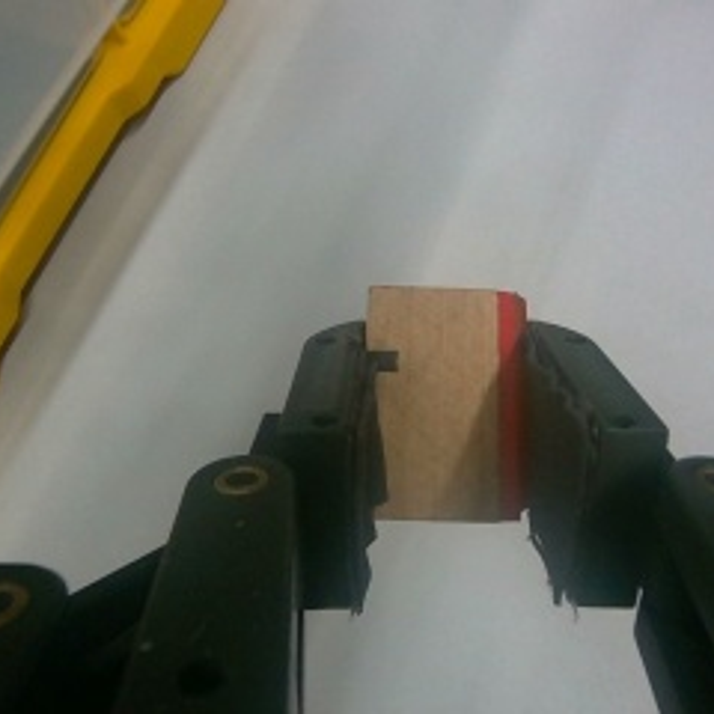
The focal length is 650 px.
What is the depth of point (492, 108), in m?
0.25
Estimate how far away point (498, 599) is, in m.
0.20
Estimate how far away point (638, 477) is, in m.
0.07
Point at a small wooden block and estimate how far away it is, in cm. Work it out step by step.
Position in the image: (450, 331)
Edge pixels: (444, 290), (444, 519)
Size in pixels = 519 - 290 = 229 px
Physical size: about 3.1 cm
Depth = focal length * physical size / size in pixels = 650 * 3.1 / 229 = 8.8 cm
